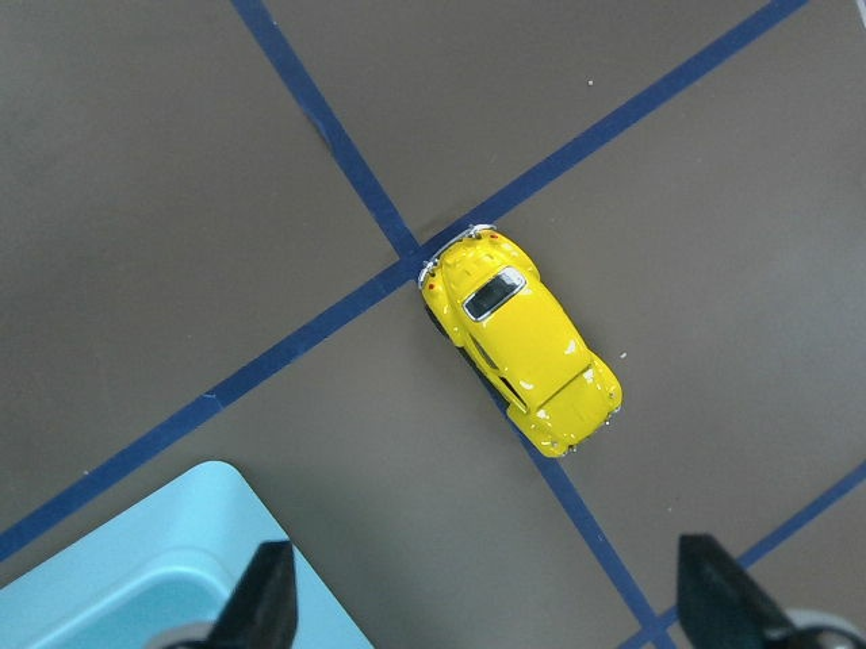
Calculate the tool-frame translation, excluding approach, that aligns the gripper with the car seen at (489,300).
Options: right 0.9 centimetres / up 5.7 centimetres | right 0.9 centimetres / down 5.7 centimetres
right 0.9 centimetres / up 5.7 centimetres
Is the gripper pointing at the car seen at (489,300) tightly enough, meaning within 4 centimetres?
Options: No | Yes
No
